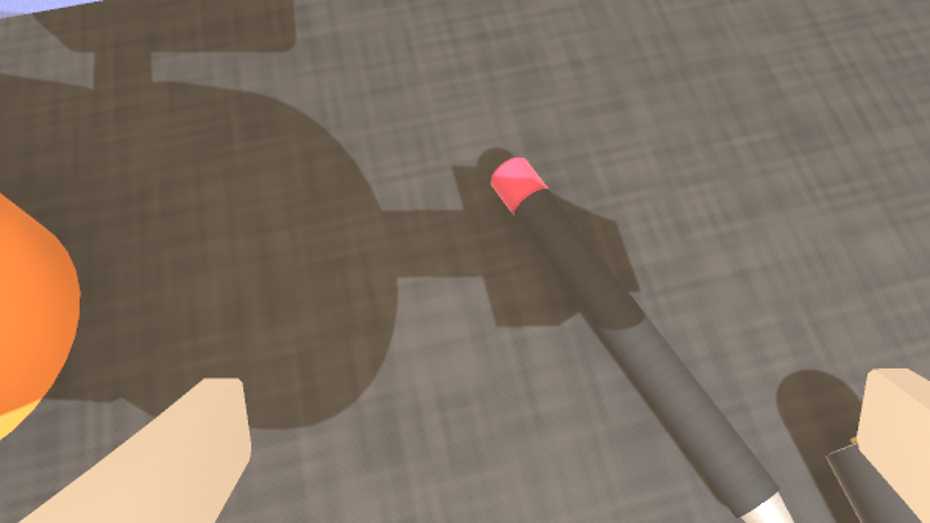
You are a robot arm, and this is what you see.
Input: what sideways move puts the gripper in line with the marker at (656,367), in mm?
Output: I'd say 29 millimeters to the right.
Input: what sideways move puts the gripper in line with the spot at (8,330), in mm?
Output: I'd say 123 millimeters to the left.
Input: I need the approach-axis distance from the fingertips to the marker at (656,367). In mm, please.
Output: 49 millimeters in the pointing direction.
Input: In the direction the gripper is pointing, how far off is the spot at (8,330), in mm?
Output: Estimated 47 millimeters.
Input: Give the straight-line distance between the spot at (542,142) and the tool tip. In mm, please.
Output: 112 millimeters.
